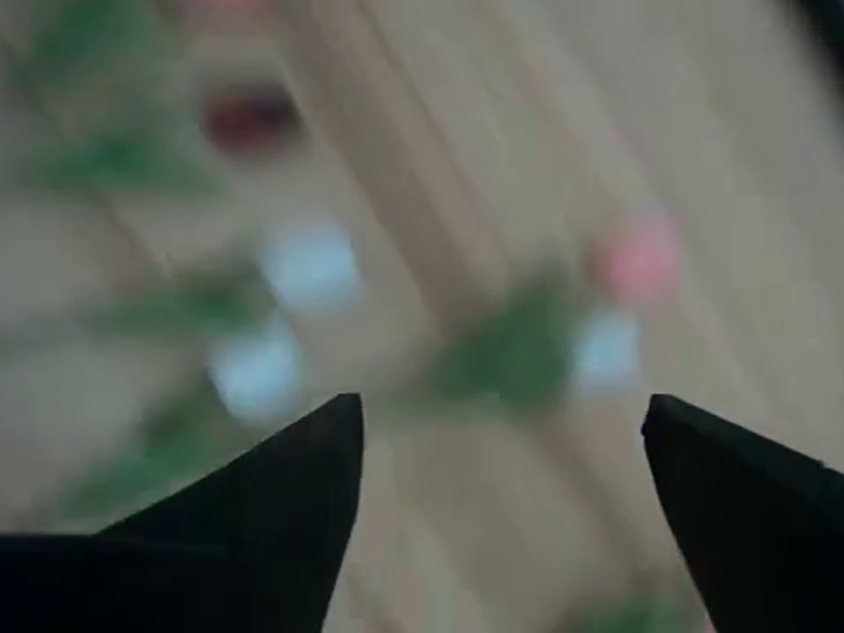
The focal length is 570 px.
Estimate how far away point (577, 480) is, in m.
0.316
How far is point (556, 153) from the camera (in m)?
0.305
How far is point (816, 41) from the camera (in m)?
0.323
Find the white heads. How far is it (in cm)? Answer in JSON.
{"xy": [313, 268], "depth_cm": 29.0}
